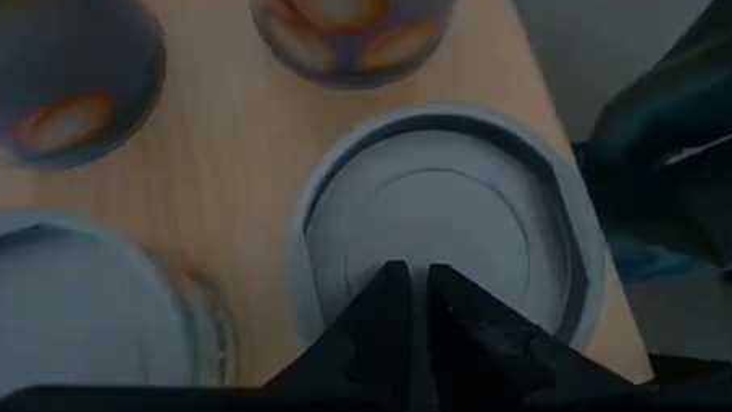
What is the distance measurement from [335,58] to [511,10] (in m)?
0.072

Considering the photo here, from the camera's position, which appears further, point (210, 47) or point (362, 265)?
point (210, 47)

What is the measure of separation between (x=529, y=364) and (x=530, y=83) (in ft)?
0.434

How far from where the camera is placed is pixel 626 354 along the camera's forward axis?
0.158 metres

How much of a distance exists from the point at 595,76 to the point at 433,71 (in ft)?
3.987

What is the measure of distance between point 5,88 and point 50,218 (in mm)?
36

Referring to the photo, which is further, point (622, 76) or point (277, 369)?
point (622, 76)

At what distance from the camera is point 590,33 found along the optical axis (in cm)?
125.7

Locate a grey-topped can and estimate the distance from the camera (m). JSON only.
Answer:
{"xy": [448, 222], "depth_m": 0.126}

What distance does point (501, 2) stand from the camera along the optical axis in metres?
0.182

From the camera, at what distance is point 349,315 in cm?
7.9

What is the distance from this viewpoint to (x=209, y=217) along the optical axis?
0.529 feet

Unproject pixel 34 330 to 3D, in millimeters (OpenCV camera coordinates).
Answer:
(-65, 25, 104)

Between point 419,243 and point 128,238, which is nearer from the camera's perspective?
point 419,243

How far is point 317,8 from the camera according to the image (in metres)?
0.130

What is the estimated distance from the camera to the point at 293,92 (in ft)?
0.561

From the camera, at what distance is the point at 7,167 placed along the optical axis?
16.0cm

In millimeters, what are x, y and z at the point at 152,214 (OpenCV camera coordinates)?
(-65, 2, 161)
